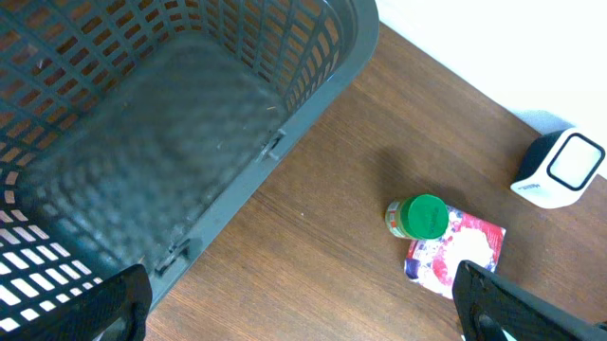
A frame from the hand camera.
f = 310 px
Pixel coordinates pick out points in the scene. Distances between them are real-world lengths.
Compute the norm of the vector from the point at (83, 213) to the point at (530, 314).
51.4 cm
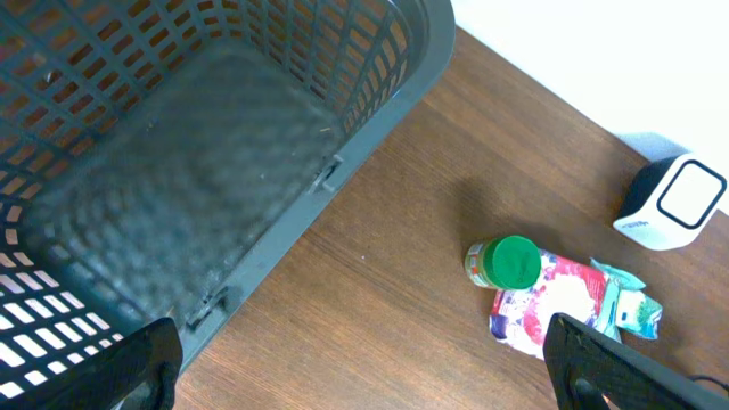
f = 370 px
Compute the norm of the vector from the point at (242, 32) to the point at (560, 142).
49.9 cm
